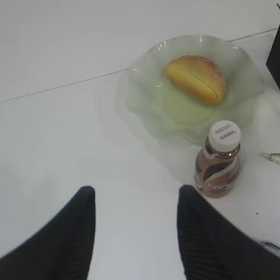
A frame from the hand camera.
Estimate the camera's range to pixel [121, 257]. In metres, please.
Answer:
That's 0.420 metres.
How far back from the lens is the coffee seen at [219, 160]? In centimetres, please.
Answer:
33.2 centimetres.
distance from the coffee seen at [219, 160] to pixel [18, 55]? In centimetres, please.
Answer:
Best guess: 52.1 centimetres.
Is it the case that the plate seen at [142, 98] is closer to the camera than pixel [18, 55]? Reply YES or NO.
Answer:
YES
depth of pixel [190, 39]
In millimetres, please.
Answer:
About 529 millimetres from the camera.
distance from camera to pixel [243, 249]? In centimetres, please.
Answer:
Maybe 7.6 centimetres.
